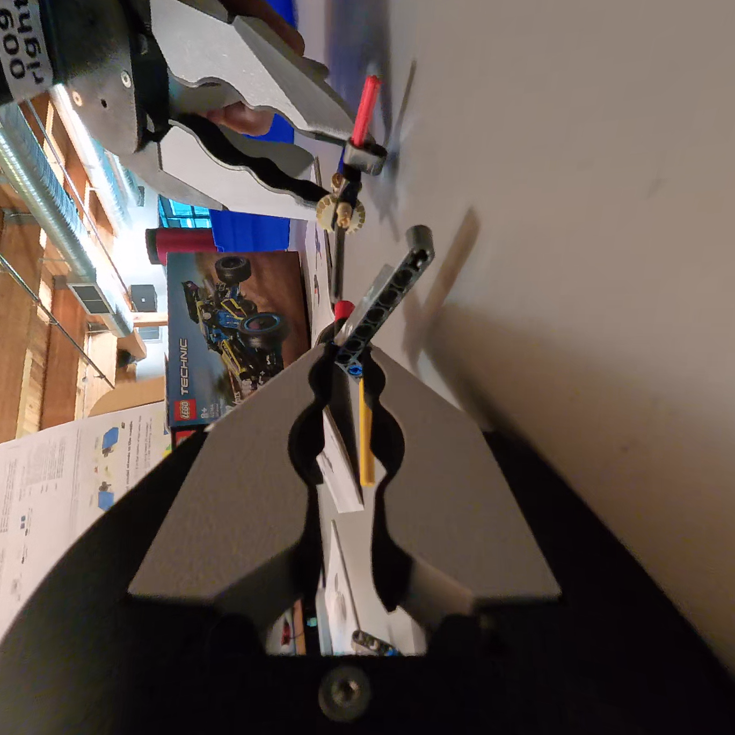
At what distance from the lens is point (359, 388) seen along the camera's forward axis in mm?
255

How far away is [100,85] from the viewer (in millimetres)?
204

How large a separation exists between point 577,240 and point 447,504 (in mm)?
52

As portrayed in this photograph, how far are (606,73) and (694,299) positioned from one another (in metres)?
0.040

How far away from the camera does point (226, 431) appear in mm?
94

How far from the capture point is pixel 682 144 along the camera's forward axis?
0.061 meters

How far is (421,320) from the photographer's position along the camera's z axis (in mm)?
152

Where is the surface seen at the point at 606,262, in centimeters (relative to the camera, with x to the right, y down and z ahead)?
(3.8, -1.6, 7.3)

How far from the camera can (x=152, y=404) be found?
544mm

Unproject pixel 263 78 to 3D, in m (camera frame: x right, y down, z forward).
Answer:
(-0.040, -0.108, 0.169)

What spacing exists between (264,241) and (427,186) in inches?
20.66

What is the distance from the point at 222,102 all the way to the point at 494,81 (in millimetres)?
173

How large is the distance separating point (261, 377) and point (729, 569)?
1.326 ft

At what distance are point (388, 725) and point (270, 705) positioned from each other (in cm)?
1.3

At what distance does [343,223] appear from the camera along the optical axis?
17.7cm

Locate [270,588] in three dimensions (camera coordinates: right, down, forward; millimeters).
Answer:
(-15, 35, 65)

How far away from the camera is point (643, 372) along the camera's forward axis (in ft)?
0.220

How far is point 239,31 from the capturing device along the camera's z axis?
0.165m
